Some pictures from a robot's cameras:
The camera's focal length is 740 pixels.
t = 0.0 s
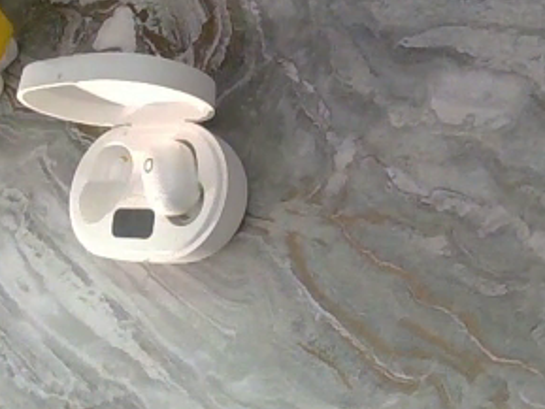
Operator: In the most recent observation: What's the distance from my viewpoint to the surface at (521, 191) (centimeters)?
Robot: 17.4 cm
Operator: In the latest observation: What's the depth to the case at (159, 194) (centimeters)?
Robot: 20.1 cm
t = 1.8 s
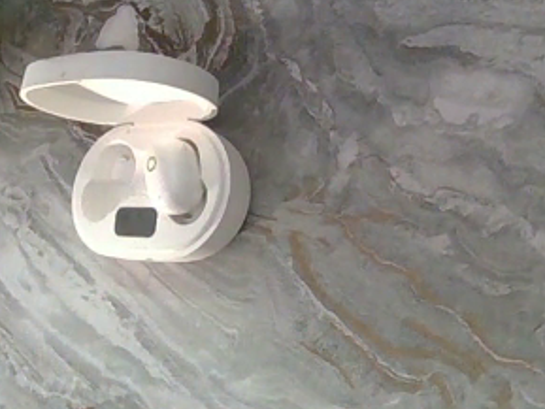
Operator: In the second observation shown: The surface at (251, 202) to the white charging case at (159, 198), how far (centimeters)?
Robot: 2.7 cm
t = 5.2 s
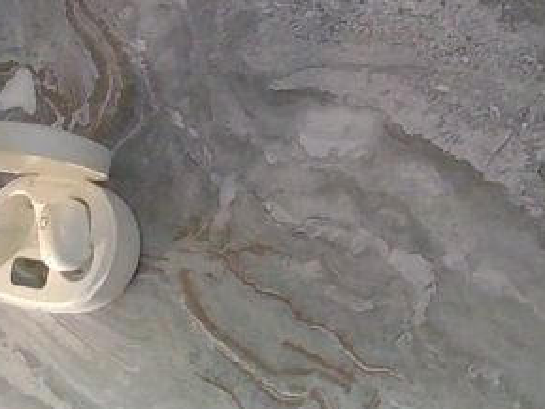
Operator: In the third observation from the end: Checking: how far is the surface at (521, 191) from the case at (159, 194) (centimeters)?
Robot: 9.3 cm
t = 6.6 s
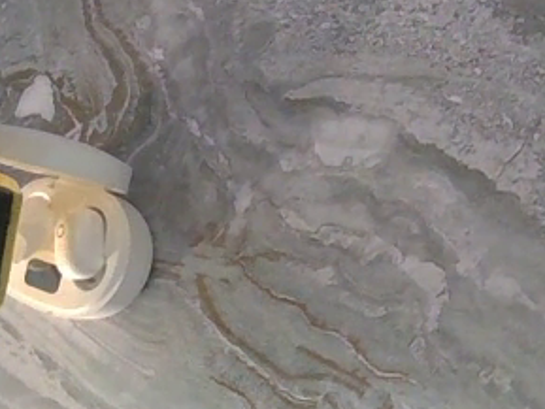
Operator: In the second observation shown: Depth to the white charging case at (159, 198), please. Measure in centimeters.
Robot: 20.3 cm
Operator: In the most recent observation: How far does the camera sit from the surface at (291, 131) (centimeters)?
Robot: 21.8 cm
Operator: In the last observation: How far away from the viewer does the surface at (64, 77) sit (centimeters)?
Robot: 27.2 cm
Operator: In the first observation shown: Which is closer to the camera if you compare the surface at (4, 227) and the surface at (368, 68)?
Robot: the surface at (368, 68)
